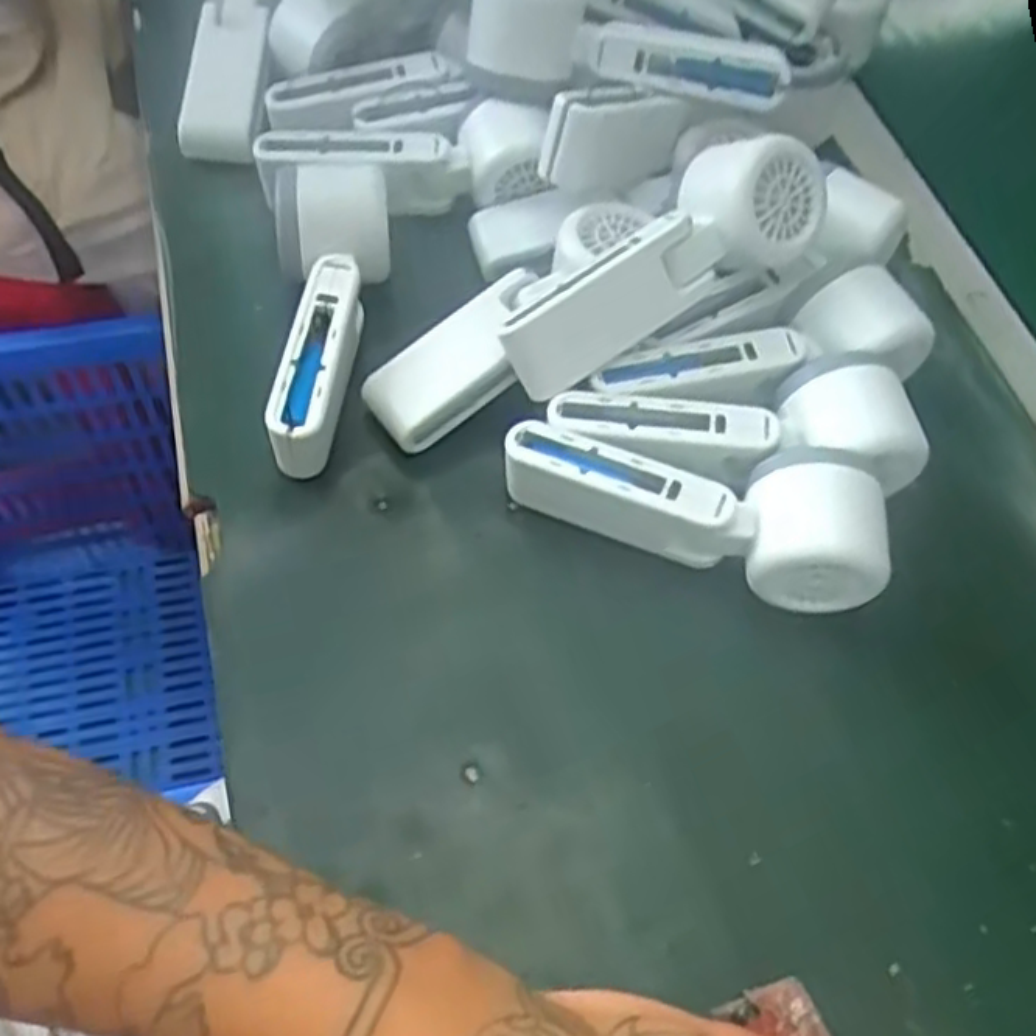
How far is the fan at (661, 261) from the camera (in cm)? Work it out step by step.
Opposite edges: (501, 345), (821, 166)
Physical size ≈ 16.8 cm
Apparent size = √((821 - 501)² + (345 - 166)²) = 367 px
Focal length ≈ 980 px
Depth = focal length × physical size / apparent size = 980 × 16.8 / 367 = 44.9 cm
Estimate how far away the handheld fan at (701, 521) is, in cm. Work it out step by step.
Opposite edges: (508, 494), (887, 548)
Physical size ≈ 16.4 cm
Apparent size = √((887 - 508)² + (548 - 494)²) = 383 px
Depth = focal length × physical size / apparent size = 980 × 16.4 / 383 = 42.0 cm
